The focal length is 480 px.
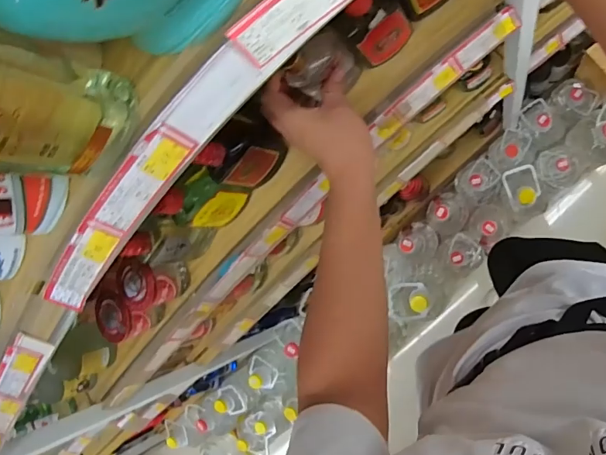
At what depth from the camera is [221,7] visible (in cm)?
25.9

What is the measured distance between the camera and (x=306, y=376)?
0.461m

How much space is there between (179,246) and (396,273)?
0.892m

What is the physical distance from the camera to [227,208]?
1.871 ft

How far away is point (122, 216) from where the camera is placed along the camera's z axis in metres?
0.326

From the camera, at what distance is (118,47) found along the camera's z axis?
31.0cm

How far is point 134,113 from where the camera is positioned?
294 mm

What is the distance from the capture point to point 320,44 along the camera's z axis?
18.45 inches

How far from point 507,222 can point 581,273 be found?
805 millimetres

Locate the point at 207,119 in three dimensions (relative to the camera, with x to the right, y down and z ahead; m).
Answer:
(-0.064, -0.067, 0.299)

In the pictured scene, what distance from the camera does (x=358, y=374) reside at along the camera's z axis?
446 millimetres

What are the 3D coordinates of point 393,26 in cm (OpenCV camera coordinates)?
(8.7, -21.1, 46.5)

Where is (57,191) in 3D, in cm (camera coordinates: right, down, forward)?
(-18.1, -2.2, 31.1)

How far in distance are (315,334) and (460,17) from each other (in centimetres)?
38.8

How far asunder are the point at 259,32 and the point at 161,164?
0.351ft

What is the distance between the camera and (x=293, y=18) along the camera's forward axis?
0.883ft
